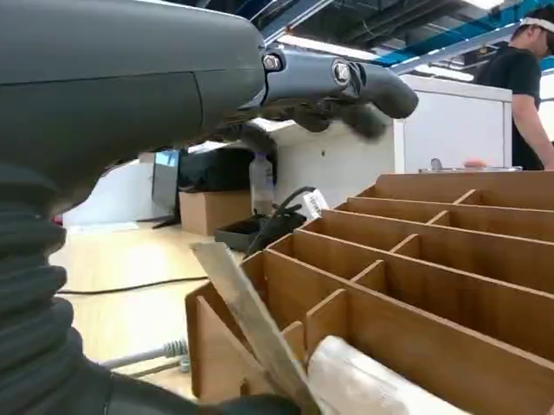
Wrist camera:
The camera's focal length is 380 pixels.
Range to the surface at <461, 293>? 12.9cm.
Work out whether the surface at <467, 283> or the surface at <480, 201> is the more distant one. The surface at <480, 201>.
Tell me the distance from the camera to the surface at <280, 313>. 21.3cm.
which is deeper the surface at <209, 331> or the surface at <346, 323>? The surface at <209, 331>.
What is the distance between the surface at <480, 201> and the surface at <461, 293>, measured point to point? 8.1cm.
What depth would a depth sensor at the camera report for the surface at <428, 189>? 21.9cm.
